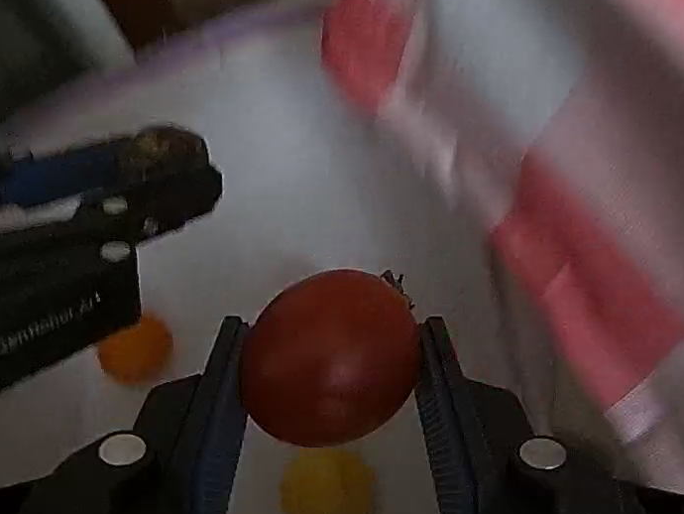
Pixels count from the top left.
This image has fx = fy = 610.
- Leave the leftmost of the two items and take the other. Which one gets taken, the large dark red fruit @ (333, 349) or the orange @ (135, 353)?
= the large dark red fruit
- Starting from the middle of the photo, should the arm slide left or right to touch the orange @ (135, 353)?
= left
